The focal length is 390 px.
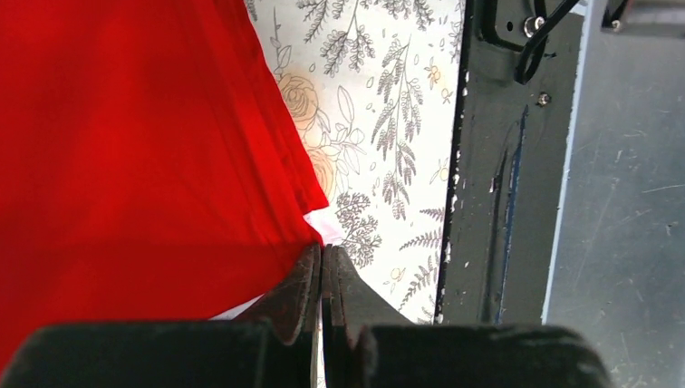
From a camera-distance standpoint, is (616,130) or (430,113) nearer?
(430,113)

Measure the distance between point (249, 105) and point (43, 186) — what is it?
78 mm

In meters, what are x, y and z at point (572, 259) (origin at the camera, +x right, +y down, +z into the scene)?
(0.205, 0.059, 0.349)

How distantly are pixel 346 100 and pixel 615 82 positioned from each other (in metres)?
0.274

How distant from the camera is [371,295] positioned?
0.092 meters

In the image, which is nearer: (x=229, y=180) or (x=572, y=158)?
(x=229, y=180)

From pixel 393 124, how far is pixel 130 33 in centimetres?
14.6

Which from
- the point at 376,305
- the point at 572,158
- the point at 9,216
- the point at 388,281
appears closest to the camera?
the point at 376,305

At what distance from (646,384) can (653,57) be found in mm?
377

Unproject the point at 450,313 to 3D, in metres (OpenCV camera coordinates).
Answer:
(0.078, 0.087, 0.282)

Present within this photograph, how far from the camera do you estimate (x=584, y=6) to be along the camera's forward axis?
1.023 feet

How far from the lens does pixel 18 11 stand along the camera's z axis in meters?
0.125

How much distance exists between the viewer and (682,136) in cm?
42.9

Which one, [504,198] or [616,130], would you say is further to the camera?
[616,130]

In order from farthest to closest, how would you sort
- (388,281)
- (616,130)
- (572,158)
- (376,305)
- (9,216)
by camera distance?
(616,130) > (572,158) > (388,281) > (9,216) > (376,305)

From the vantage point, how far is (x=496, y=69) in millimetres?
272

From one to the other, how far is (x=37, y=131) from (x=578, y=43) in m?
0.355

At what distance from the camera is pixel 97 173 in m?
0.137

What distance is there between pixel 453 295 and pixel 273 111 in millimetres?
191

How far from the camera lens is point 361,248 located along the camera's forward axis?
23.5 centimetres

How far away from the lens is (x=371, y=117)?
0.228 meters

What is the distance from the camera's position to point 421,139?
0.249 m

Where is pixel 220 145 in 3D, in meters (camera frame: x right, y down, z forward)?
(-0.048, -0.019, 0.153)
